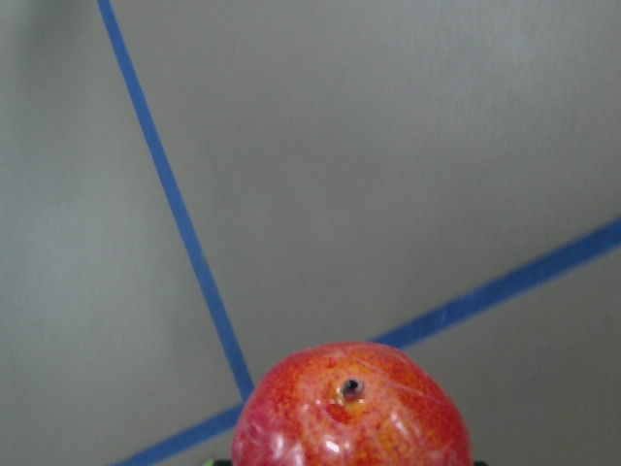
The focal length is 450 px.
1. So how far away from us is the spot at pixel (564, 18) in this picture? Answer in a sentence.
I'd estimate 19.2 cm.
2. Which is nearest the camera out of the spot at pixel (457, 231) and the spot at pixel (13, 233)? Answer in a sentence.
The nearer one is the spot at pixel (457, 231).
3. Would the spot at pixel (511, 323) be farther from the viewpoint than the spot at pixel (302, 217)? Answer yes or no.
no
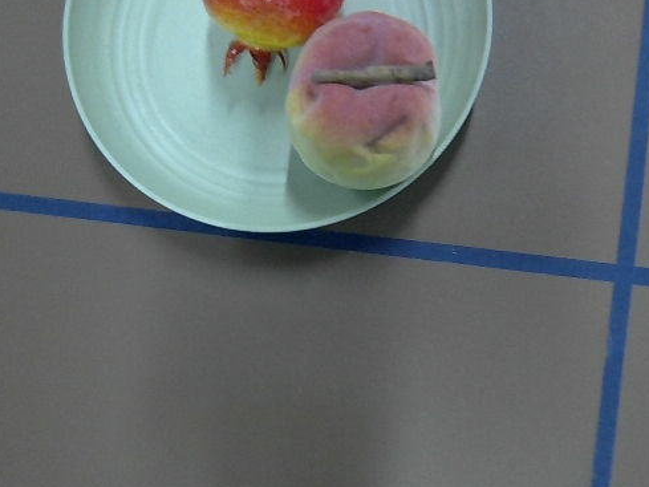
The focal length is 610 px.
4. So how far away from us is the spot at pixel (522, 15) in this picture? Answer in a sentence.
I'd estimate 34.5 cm.
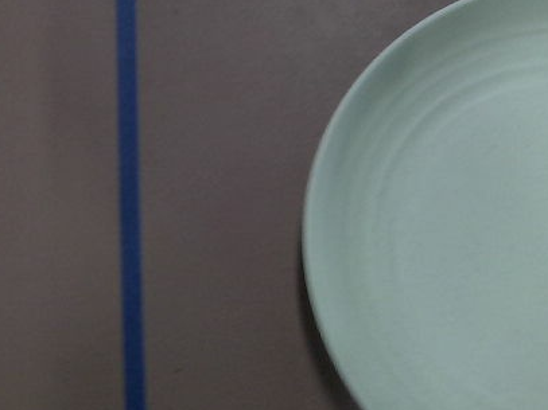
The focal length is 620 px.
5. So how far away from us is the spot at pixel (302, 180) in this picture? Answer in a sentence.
I'd estimate 28.8 cm.
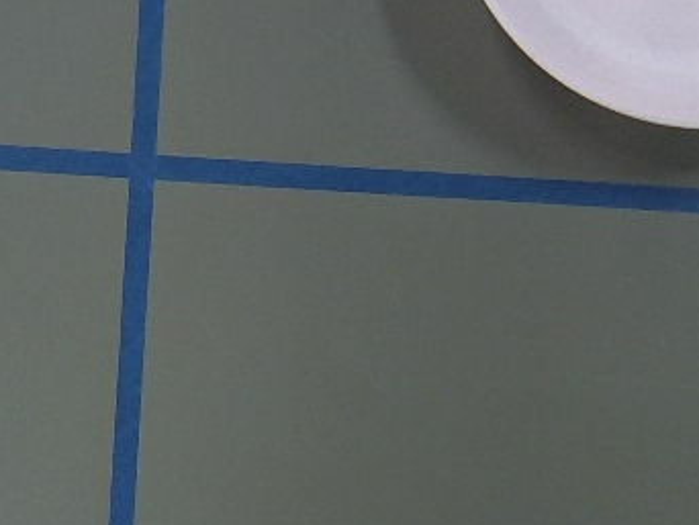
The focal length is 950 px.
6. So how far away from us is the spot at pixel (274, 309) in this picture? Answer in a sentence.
I'd estimate 38.0 cm.
